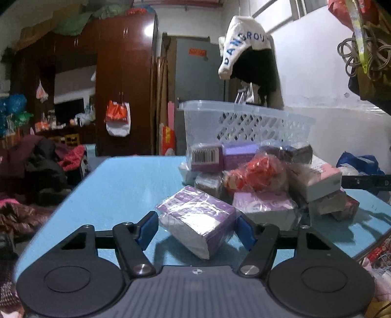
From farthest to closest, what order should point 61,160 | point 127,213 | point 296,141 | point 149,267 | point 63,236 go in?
point 61,160 > point 296,141 > point 127,213 > point 63,236 > point 149,267

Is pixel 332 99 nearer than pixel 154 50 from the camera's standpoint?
Yes

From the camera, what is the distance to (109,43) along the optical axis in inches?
71.55

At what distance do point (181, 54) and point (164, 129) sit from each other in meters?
1.189

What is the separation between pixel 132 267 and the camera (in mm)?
60

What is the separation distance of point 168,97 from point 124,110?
2.598 ft

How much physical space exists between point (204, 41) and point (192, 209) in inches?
117.95

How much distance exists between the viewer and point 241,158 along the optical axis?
9.08 inches

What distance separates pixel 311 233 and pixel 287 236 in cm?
1.4

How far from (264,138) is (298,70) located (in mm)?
1065

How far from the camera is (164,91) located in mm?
2535

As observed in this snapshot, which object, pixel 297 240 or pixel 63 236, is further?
pixel 63 236

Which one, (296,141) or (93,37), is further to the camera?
(93,37)

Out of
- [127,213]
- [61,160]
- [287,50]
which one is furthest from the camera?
[287,50]

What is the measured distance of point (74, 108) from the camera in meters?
2.243

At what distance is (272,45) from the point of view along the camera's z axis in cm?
116.4

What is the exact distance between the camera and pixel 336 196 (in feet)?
0.548

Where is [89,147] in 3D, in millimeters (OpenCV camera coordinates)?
(-1432, -350, 2159)

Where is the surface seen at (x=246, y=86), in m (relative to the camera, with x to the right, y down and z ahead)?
(0.527, -0.891, 1.668)

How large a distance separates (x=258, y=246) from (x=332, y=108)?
1034mm

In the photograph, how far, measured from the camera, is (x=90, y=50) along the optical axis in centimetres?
179.9

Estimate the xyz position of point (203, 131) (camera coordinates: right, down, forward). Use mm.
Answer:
(13, -70, 301)

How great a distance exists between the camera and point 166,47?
2415 millimetres
